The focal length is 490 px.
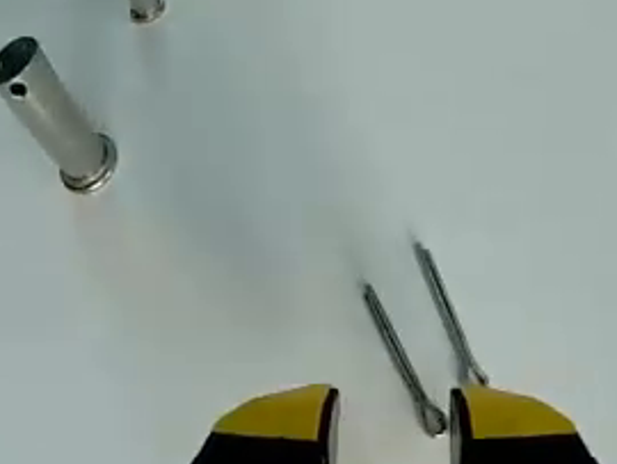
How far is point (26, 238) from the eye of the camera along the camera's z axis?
171 millimetres

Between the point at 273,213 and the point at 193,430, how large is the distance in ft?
0.257

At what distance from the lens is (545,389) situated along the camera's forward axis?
0.136 meters

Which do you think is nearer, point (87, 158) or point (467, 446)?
point (467, 446)

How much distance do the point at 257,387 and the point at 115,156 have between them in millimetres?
105

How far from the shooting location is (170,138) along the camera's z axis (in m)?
0.184

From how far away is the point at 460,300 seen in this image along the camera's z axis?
15.0 cm

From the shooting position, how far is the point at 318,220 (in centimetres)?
16.5

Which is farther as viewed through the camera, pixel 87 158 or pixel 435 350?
pixel 87 158

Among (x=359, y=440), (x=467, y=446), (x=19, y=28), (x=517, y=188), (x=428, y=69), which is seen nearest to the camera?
(x=467, y=446)

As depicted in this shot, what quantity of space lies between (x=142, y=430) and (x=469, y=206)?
0.134m

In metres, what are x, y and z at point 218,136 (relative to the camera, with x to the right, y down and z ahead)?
(-0.035, -0.036, 0.182)

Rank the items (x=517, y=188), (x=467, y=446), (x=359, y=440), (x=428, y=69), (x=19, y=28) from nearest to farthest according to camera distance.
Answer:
1. (x=467, y=446)
2. (x=359, y=440)
3. (x=517, y=188)
4. (x=428, y=69)
5. (x=19, y=28)

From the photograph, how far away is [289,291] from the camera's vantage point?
15.6 centimetres

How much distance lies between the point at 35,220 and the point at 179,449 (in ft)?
0.345

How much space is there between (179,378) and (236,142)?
0.290ft

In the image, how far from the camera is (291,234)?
0.537 feet

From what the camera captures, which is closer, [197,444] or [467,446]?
[467,446]

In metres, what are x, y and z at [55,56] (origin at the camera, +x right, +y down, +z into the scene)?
(-0.131, -0.084, 0.210)

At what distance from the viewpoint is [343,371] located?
14.5 centimetres

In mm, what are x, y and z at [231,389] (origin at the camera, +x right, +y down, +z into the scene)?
(-25, 50, 145)

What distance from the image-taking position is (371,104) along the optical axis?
0.182 m

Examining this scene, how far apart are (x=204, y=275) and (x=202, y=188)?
3.3 centimetres
